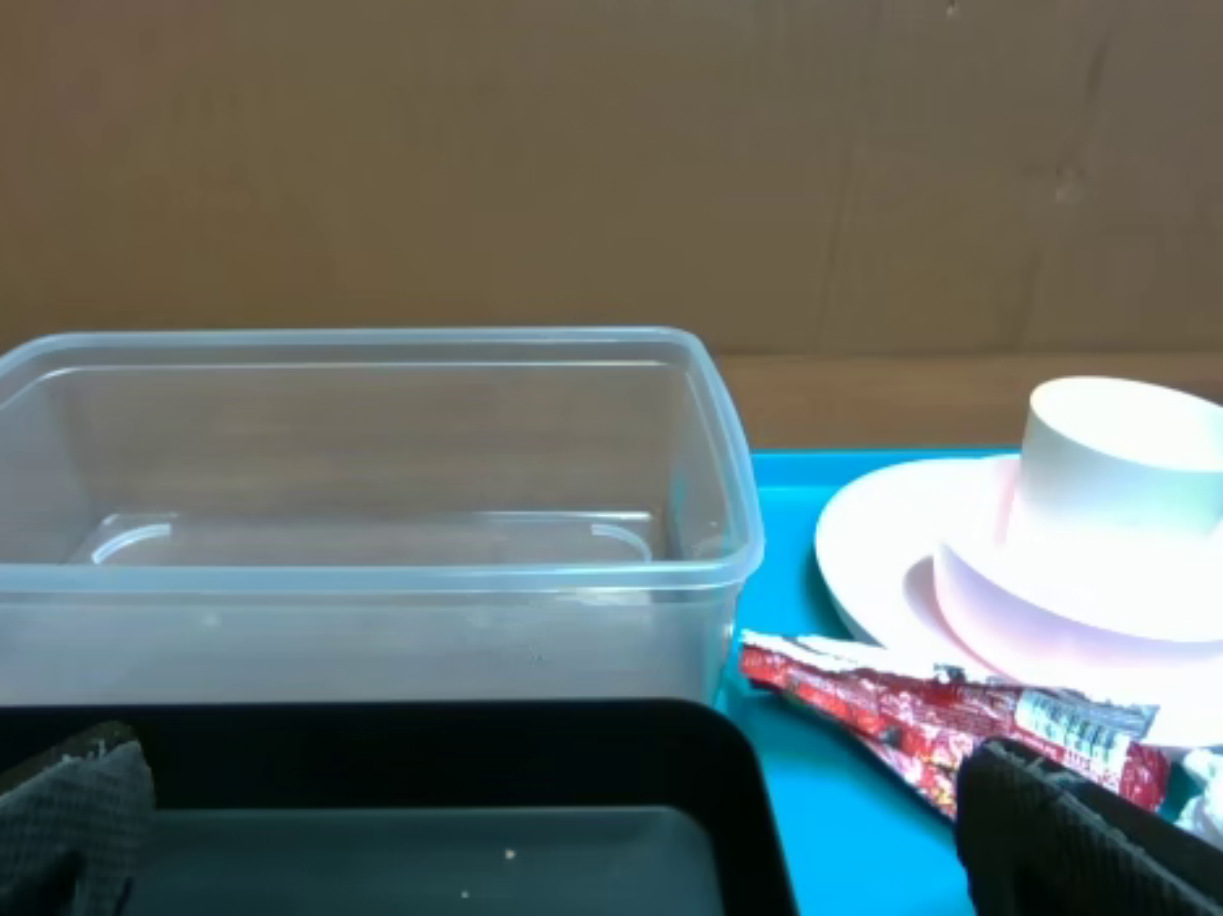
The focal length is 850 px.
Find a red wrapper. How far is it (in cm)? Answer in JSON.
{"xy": [916, 708], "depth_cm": 28.1}
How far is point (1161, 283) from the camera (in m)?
0.576
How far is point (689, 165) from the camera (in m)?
0.547
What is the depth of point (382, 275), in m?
0.596
